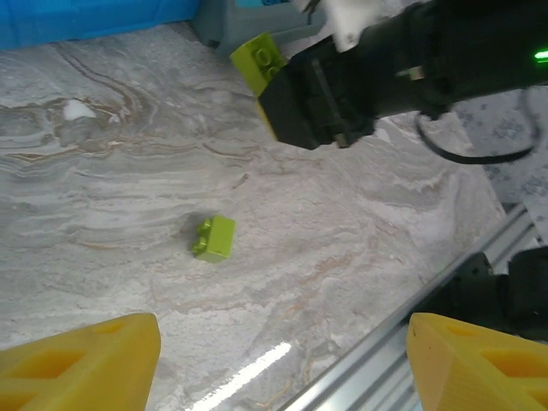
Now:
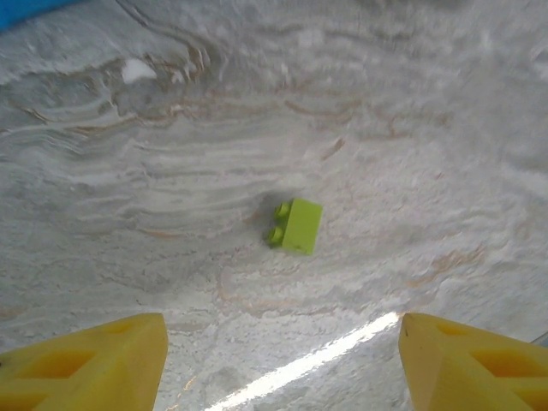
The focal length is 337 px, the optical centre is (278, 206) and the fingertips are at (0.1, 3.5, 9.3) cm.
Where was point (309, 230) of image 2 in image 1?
[227, 239]
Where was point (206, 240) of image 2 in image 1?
[140, 251]
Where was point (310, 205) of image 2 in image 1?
[227, 220]
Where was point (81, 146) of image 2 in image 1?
[24, 171]
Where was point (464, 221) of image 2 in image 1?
[335, 235]
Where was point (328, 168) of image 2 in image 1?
[237, 195]
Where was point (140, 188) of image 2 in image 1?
[81, 208]
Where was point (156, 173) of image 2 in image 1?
[95, 196]
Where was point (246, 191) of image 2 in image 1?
[173, 212]
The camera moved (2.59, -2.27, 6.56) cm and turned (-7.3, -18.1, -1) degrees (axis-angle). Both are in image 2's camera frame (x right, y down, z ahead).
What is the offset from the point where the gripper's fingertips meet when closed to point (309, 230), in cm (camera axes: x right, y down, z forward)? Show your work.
In image 1: (227, 239)
Lens distortion: small
With the camera's turn undone = (227, 239) rotated by (7.3, 18.1, 1) degrees = (334, 196)
Disparity in y = 196 − 230 = -34 px
Pixels from centre = 196 − 206 = -10 px
Depth = (focal length × move down − pixels from centre × move ahead) ÷ disparity = (337 × (-2.27) − (-10) × 6.56) ÷ (-34) = (-764.99 − (-65.6)) ÷ (-34) = -699.39 ÷ (-34) = 20.6 cm
Right of the camera = (x − centre x) × depth ÷ focal length = (309 − 278) × 20.6 ÷ 337 = 1.9 cm
Down from the camera = (y − centre y) × depth ÷ focal length = (230 − 206) × 20.6 ÷ 337 = 1.5 cm
Offset = (right, down, depth) − fingertips = (1.9, 1.5, 20.6) − (0.1, 3.5, 9.3) = (1.8, -2.0, 11.3) cm
Between the fingers? no
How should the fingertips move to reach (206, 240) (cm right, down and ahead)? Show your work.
In image 1: (140, 251)
Lens distortion: small
With the camera's turn undone = (140, 251) rotated by (7.3, 18.1, 1) degrees = (254, 204)
Disparity in x = 254 − 206 = 48 px
Pixels from centre = 254 − 278 = -24 px
Depth = (focal length × move right − pixels from centre × move ahead) ÷ disparity = (337 × 2.59 − (-24) × 6.56) ÷ 48 = (872.83 − (-157.44)) ÷ 48 = 1030.27 ÷ 48 = 21.5 cm
Right of the camera = (x − centre x) × depth ÷ focal length = (206 − 278) × 21.5 ÷ 337 = -4.6 cm
Down from the camera = (y − centre y) × depth ÷ focal length = (240 − 206) × 21.5 ÷ 337 = 2.2 cm
Offset = (right, down, depth) − fingertips = (-4.6, 2.2, 21.5) − (0.1, 3.5, 9.3) = (-4.7, -1.3, 12.2) cm
Between the fingers? no
